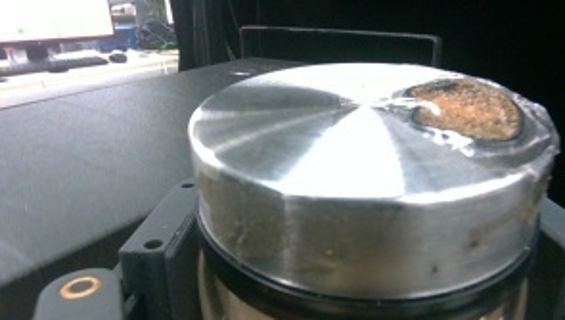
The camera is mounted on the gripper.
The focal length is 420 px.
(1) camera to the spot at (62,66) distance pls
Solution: 1.614 m
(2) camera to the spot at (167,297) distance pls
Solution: 0.071 m
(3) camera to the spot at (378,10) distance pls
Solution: 1.141 m
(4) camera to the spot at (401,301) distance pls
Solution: 0.053 m
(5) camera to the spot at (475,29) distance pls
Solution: 0.992 m
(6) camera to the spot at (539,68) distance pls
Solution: 0.925 m
